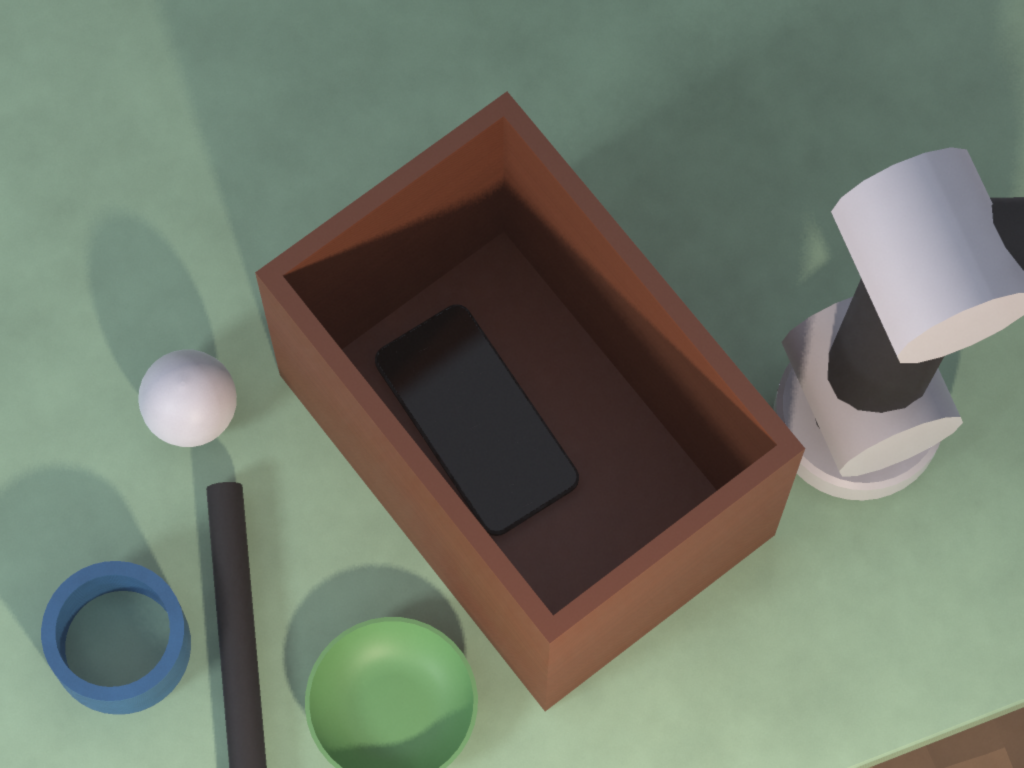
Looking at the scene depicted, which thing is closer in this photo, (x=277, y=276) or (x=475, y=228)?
(x=277, y=276)

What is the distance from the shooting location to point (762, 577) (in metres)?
2.075

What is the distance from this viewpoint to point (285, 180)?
2.159 m

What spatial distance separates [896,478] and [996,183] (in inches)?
9.59

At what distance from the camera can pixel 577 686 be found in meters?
2.051

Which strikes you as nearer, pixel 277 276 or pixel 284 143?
pixel 277 276

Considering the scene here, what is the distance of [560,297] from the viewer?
83.62 inches

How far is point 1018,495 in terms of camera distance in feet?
6.866

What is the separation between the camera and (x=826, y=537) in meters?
2.084

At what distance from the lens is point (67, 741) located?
6.697ft

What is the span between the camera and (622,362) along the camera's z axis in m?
2.088

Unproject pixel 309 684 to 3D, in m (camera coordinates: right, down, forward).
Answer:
(-0.135, 0.200, 2.024)

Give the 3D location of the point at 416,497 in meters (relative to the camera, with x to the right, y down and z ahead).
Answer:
(-0.061, 0.072, 1.927)

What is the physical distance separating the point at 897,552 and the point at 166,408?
50.7cm

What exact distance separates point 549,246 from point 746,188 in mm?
180

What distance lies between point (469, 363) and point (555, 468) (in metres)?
0.096

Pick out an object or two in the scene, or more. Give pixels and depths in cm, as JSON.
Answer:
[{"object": "bowl", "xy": [391, 697], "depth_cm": 204.7}]
